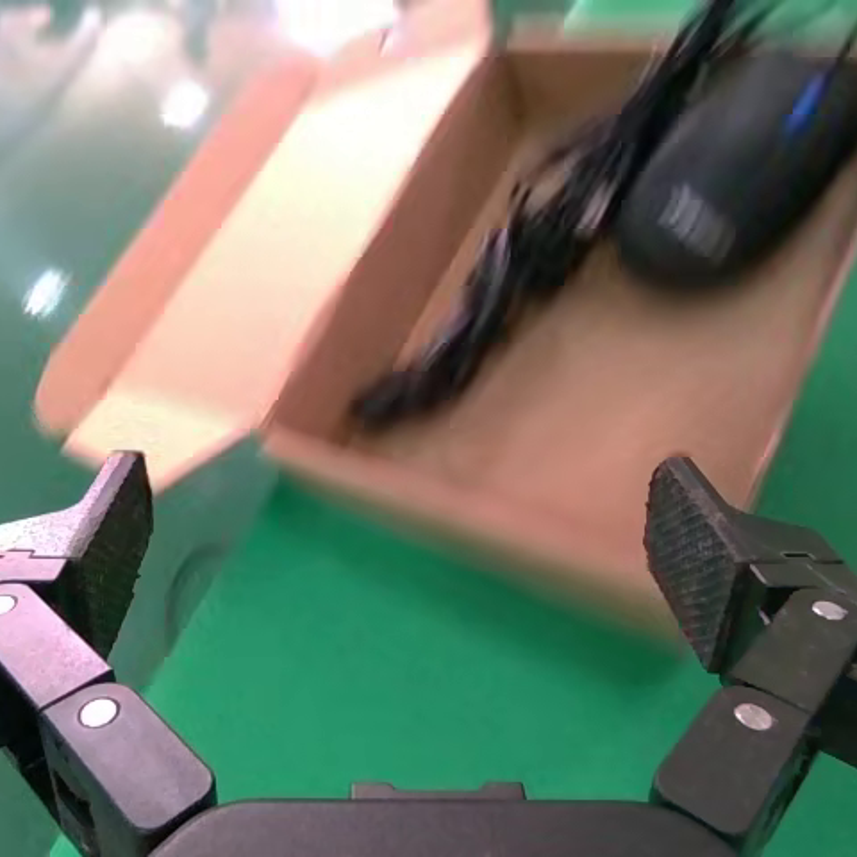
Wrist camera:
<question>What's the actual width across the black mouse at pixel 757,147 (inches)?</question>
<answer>2.5 inches</answer>
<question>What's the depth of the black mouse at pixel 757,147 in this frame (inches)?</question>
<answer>11.8 inches, roughly.</answer>
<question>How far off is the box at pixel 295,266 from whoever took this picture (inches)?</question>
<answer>I'd estimate 16.8 inches.</answer>
